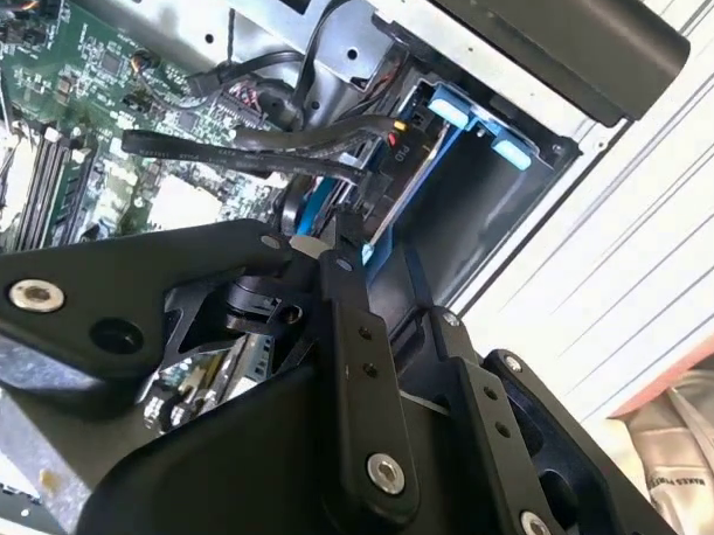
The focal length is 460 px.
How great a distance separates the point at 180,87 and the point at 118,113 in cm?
5.1

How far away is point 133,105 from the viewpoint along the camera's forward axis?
319mm

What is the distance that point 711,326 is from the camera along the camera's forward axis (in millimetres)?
410

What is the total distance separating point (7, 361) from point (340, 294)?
0.062 meters

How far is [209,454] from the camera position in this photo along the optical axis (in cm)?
6.2

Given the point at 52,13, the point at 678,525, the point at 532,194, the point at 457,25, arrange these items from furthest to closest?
the point at 678,525
the point at 52,13
the point at 532,194
the point at 457,25

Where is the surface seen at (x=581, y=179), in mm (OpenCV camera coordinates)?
(88, -35, 180)

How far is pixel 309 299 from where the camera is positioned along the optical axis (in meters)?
0.108

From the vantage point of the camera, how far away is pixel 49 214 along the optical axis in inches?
12.96

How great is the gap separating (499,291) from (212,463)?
1.207ft

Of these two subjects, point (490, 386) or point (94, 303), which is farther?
point (490, 386)

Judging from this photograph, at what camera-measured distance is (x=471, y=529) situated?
0.224 ft

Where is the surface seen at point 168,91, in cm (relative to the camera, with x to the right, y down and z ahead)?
(-12.9, -12.0, 31.5)

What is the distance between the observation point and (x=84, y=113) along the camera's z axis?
0.324 metres

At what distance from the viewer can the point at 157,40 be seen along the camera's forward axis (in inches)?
12.21

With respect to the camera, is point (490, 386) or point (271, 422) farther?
point (490, 386)

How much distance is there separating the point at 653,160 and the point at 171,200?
35.9cm

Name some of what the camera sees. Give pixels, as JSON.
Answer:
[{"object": "disk", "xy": [434, 165]}]
